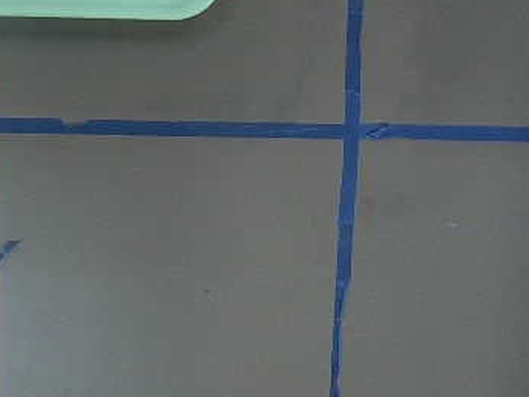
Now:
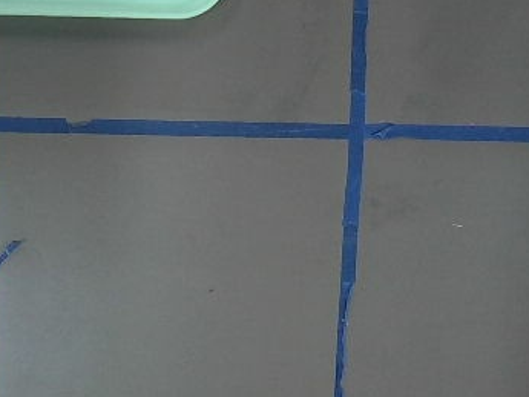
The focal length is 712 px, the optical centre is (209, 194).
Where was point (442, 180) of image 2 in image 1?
[437, 179]
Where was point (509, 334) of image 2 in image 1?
[505, 333]
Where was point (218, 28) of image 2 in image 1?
[213, 28]
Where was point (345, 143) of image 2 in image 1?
[341, 143]
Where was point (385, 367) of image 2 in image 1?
[381, 366]
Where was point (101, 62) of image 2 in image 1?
[97, 62]
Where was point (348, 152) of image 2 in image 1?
[344, 152]
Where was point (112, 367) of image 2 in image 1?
[109, 366]
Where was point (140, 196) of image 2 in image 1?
[136, 197]
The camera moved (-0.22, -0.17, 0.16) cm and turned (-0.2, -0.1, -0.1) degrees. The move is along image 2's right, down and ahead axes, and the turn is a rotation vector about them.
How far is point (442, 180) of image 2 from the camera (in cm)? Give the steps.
Match in image 1: (437, 179)
Lens distortion: small
With the camera's turn undone = (437, 179) rotated by (0.2, 0.1, 0.1) degrees = (438, 177)
Parallax in x = 438 − 442 = -4 px, too small to triangulate
Depth ≈ 47.0 cm
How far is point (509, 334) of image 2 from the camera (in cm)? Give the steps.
Match in image 1: (505, 333)
Lens distortion: small
With the camera's turn undone = (505, 333) rotated by (0.2, 0.1, 0.1) degrees = (506, 331)
Parallax in x = 506 − 509 = -3 px, too small to triangulate
Depth ≈ 48.3 cm
